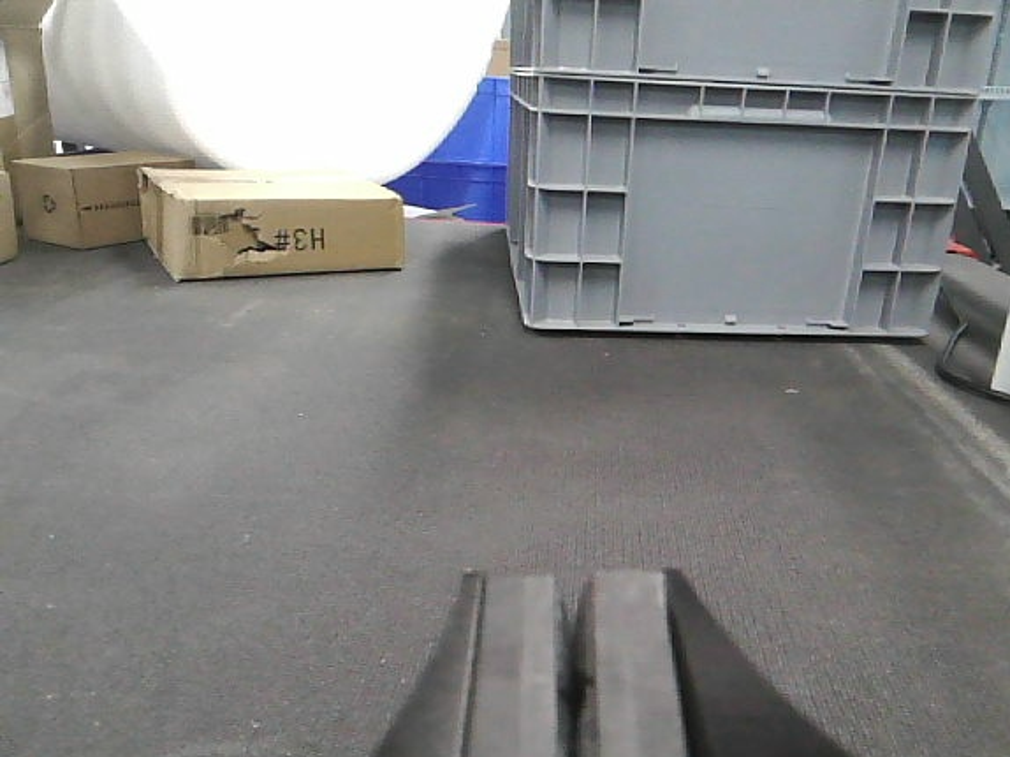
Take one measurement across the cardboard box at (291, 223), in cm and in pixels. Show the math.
True size ≈ 29.7 cm
Opposite edges: (145, 223), (403, 223)
Apparent size = 403 - 145 = 258 px
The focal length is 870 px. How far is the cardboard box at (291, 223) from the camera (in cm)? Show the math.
Depth = focal length · true size / apparent size = 870 · 29.7 / 258 = 100.2 cm
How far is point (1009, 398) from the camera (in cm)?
69.5
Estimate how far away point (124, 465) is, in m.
0.52
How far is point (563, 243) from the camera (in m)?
0.78
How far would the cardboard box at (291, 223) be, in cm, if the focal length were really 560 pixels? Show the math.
Depth = focal length · true size / apparent size = 560 · 29.7 / 258 = 64.5 cm
